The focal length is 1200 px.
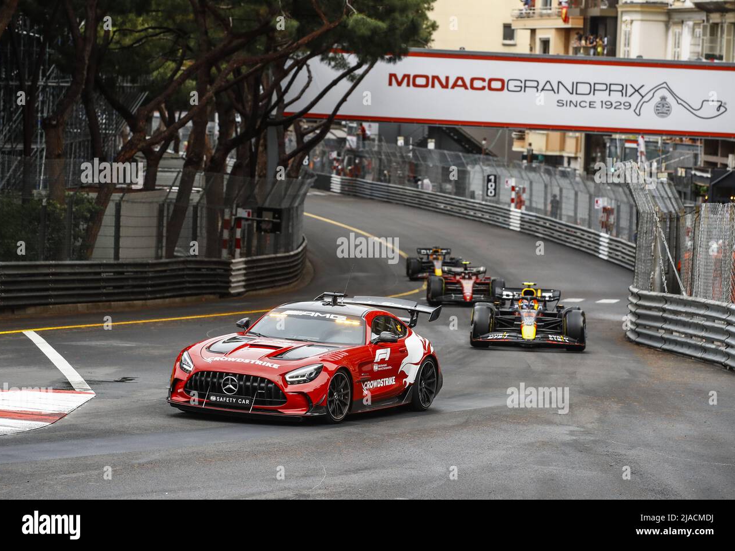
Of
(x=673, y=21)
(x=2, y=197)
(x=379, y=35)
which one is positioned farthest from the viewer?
(x=673, y=21)

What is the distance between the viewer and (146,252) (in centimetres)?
2725

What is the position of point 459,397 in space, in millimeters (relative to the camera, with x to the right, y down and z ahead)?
(1147, 1534, 15062)

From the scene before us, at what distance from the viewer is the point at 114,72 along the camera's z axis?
3538 cm

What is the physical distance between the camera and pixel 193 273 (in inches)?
1132

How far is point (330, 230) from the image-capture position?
50.6 m

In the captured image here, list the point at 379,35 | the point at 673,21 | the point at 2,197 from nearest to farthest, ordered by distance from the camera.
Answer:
the point at 2,197, the point at 379,35, the point at 673,21

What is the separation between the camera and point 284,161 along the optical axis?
41.0 metres

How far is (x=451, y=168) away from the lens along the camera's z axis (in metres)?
57.2

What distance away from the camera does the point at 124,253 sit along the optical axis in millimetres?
26142

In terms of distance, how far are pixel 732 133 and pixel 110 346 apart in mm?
32091

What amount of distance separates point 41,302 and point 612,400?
41.7 feet

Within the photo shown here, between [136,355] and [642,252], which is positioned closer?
[136,355]

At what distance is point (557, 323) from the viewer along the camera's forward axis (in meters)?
21.6

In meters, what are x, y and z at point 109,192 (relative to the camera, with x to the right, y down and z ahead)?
(-5.41, -1.75, 25.25)

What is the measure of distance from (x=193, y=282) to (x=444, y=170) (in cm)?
3053

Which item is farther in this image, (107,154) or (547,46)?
(547,46)

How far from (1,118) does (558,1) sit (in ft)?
139

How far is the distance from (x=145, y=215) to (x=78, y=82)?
328cm

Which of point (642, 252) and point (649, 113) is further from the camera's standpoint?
point (649, 113)

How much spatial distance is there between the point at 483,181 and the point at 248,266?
25.6 meters

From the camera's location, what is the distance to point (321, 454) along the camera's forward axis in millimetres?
10313
